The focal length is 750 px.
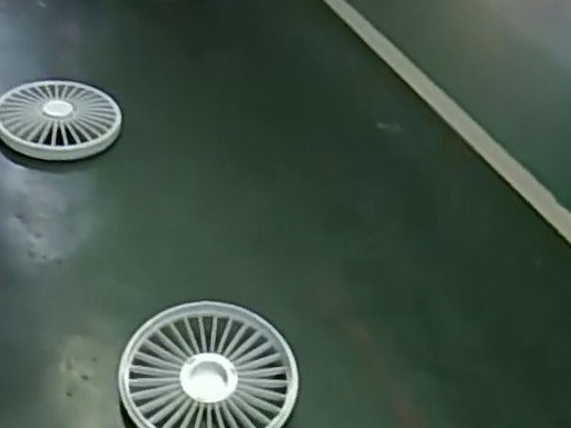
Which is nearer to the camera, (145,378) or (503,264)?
(145,378)

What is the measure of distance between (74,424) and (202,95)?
0.333m

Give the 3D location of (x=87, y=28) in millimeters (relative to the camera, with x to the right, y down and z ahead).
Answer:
(-182, -169, 691)

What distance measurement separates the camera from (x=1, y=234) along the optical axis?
1.466 feet

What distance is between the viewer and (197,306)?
15.72 inches

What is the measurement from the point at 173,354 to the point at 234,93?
0.287m

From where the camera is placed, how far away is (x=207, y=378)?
380mm

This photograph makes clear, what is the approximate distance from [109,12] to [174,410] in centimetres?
43.8

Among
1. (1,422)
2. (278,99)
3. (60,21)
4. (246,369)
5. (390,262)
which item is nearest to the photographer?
(1,422)

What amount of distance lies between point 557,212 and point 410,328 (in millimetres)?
205

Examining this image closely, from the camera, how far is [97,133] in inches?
20.28

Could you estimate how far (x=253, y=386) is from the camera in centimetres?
38.1

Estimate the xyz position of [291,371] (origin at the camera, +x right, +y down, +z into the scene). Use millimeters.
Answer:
(3, 83, 384)

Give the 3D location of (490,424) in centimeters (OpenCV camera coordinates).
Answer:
(10.9, 11.3, 39.7)

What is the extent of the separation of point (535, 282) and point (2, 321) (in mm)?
331

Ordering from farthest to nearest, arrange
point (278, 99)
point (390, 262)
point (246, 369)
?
point (278, 99)
point (390, 262)
point (246, 369)

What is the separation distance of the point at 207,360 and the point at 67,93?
0.266 m

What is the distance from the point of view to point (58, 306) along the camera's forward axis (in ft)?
1.347

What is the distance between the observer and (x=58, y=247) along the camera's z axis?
0.451 metres

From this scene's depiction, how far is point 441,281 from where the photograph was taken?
46.6 cm

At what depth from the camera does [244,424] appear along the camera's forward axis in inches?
14.57

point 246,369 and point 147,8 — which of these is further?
point 147,8

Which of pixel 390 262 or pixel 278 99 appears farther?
pixel 278 99
